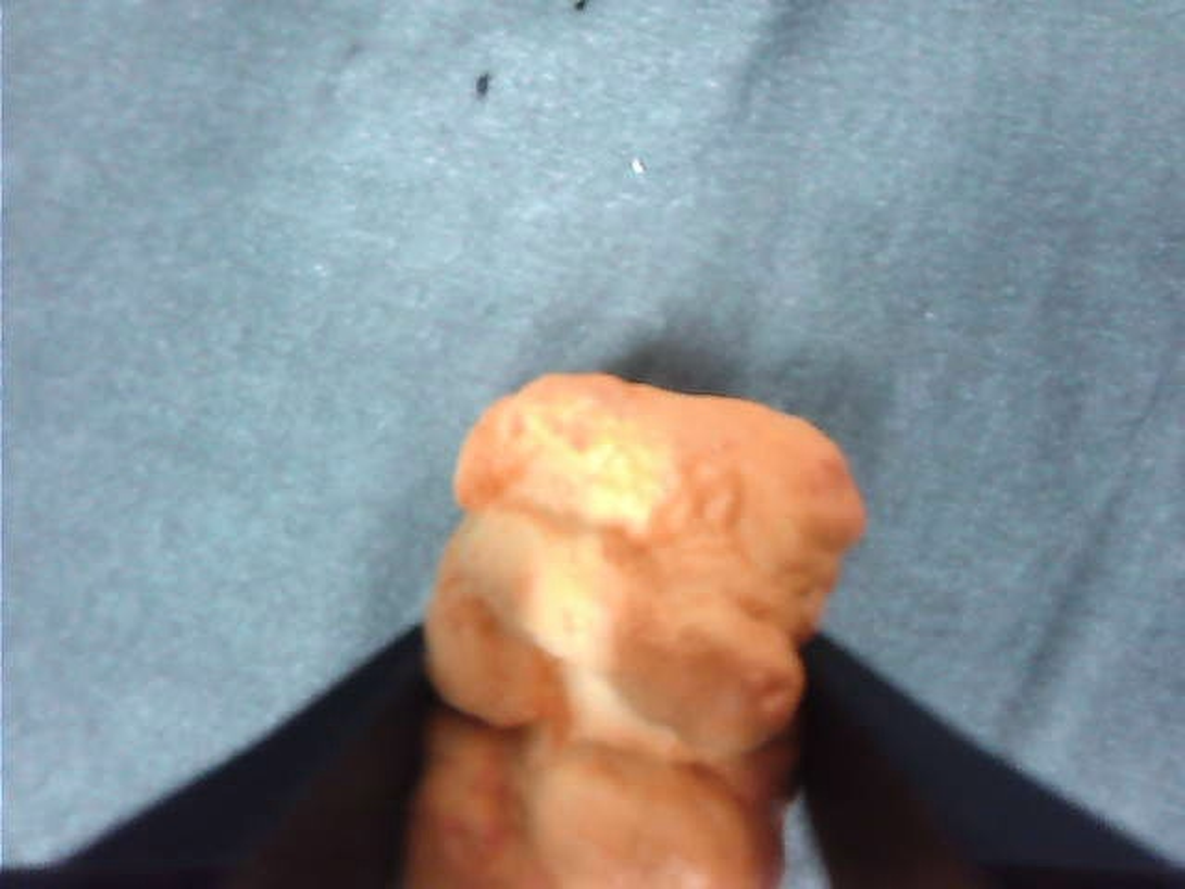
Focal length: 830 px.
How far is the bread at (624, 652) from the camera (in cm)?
9.8
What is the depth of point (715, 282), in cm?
14.5
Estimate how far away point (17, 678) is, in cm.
14.4
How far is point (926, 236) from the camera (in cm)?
14.5
